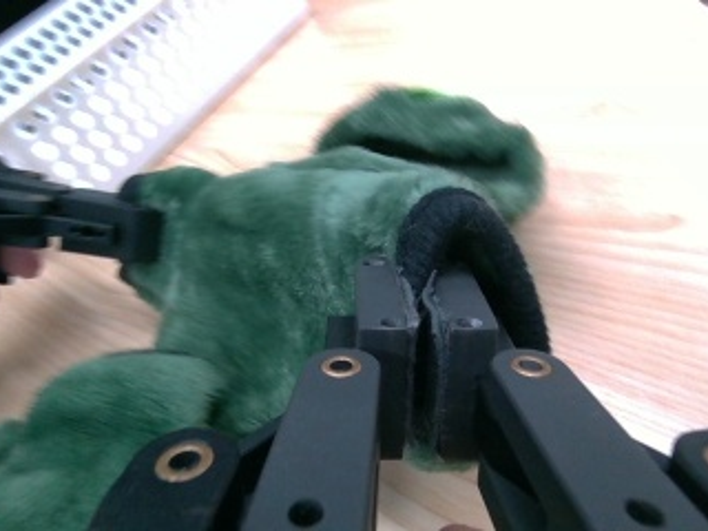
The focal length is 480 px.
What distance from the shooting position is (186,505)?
4.7cm

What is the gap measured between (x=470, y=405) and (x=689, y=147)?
0.564 feet

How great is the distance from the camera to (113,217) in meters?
0.192

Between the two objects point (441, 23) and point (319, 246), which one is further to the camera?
point (441, 23)

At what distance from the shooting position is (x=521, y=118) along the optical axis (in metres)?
0.233

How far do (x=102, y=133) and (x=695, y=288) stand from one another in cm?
33.5

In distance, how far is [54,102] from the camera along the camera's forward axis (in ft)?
0.953

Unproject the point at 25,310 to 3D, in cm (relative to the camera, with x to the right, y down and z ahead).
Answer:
(-20.0, 2.8, 29.7)

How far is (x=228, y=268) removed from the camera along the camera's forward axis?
16.7cm

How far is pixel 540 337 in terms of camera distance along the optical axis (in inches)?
3.75

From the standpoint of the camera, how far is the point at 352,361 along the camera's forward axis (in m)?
0.065

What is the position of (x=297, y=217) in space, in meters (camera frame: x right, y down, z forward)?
(-0.013, -0.011, 0.114)

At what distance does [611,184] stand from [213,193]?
0.154 meters

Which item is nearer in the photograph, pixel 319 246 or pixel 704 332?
pixel 319 246

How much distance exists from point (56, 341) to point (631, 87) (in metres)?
0.318

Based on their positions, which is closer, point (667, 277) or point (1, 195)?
point (667, 277)

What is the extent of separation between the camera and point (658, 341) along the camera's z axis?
0.468 feet
